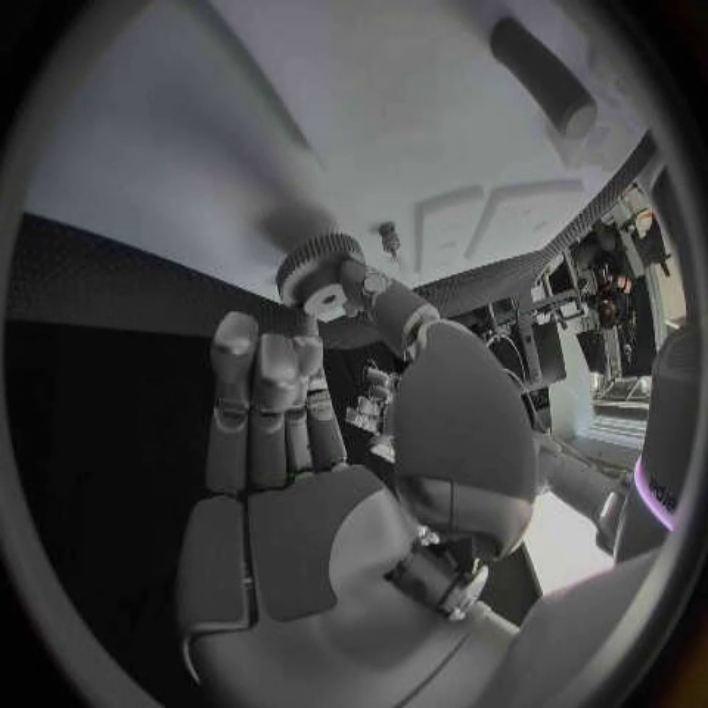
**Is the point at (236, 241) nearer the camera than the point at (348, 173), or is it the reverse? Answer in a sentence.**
Between the point at (236, 241) and the point at (348, 173), the one more in the foreground is the point at (348, 173).

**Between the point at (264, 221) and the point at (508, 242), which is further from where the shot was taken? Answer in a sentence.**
Ranking the point at (508, 242) and the point at (264, 221) by depth, the farther comes out as the point at (508, 242).

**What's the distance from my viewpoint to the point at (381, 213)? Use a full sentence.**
The distance from the camera to the point at (381, 213) comes out to 12.6 cm.

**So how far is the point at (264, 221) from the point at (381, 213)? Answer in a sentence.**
The vector from the point at (264, 221) to the point at (381, 213) has a length of 7.9 cm.

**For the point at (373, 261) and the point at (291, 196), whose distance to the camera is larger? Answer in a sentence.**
Of the point at (373, 261) and the point at (291, 196), the more remote from the camera is the point at (373, 261).

